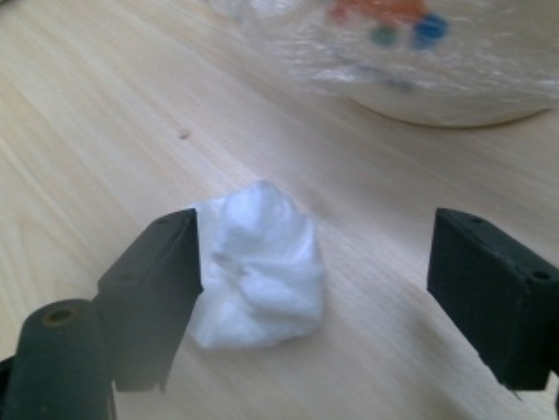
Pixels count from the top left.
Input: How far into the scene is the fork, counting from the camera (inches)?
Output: no fork in this image
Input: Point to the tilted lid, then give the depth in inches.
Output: not in frame
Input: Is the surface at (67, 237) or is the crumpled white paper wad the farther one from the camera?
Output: the surface at (67, 237)
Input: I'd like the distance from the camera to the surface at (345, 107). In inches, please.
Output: approx. 6.7in
